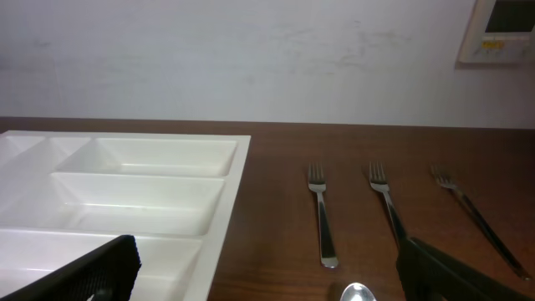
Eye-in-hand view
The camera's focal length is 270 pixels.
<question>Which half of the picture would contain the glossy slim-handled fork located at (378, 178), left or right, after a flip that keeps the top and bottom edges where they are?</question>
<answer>left</answer>
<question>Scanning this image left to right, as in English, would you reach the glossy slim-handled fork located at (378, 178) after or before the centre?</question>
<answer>after</answer>
